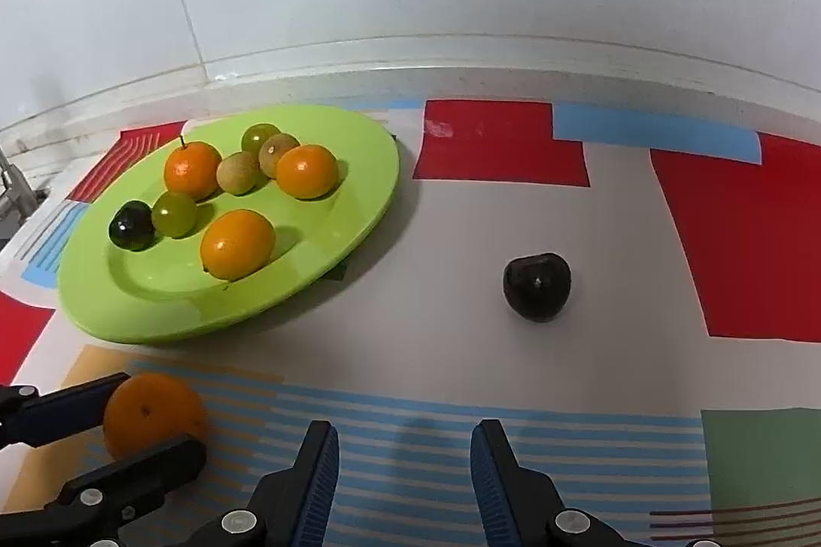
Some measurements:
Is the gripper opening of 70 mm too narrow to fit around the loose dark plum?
No.

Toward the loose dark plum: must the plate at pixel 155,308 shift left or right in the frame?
Right.

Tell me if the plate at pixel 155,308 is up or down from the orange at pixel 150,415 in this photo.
Up.

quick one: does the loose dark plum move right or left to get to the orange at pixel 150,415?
Left.

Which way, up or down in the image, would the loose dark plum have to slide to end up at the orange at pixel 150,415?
Down.

